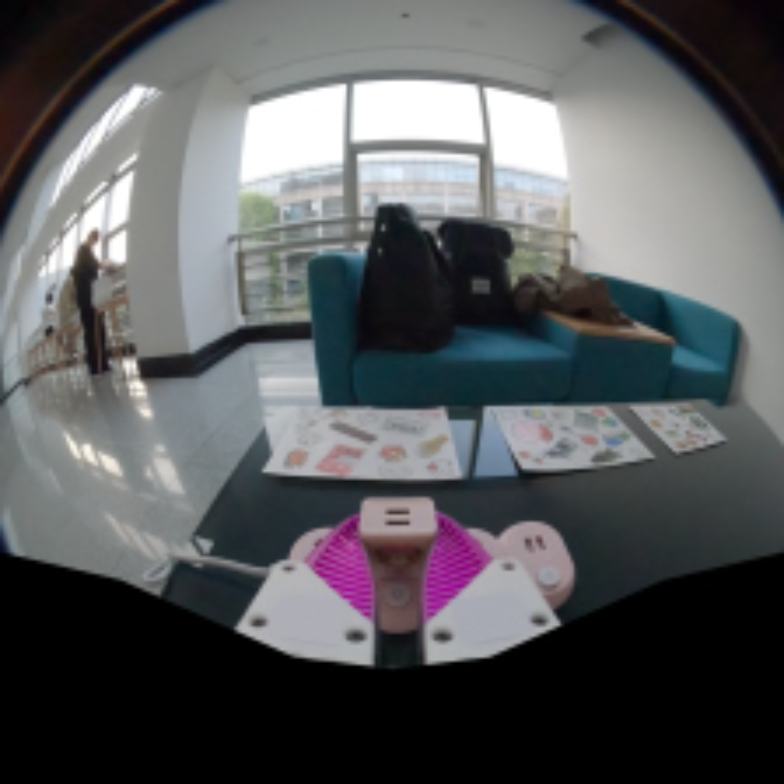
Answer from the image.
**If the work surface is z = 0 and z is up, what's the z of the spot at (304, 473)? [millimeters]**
0 mm

